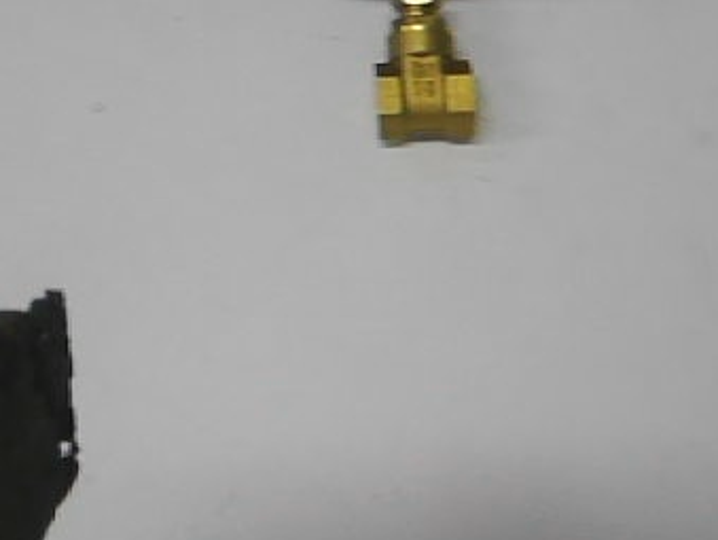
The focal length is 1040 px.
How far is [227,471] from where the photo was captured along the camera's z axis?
1.108ft

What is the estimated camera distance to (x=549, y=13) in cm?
37.4

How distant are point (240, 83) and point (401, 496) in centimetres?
15.2

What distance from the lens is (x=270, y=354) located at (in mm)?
347

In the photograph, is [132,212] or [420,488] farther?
[132,212]

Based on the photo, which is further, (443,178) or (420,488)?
(443,178)

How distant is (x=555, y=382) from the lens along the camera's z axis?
0.341 m

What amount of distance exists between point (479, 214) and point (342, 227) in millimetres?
47

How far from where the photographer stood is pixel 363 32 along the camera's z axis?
374 millimetres

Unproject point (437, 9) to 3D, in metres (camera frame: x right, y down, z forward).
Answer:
(0.027, -0.090, 0.350)

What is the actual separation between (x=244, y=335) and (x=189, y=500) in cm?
5.2

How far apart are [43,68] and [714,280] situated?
0.246 m

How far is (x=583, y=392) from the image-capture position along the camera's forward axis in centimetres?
34.0

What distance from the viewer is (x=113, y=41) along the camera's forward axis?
0.376 m

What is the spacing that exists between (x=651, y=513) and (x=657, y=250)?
8.4 centimetres

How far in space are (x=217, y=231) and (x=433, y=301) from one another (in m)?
0.077

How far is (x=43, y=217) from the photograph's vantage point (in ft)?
1.180

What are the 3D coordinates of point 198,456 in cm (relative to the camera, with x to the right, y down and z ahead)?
(-5.0, 5.7, 33.9)

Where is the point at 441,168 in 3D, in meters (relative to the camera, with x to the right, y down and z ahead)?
(0.029, -0.035, 0.361)

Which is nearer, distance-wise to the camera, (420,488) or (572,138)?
(420,488)

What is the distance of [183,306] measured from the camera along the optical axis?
35.1 centimetres
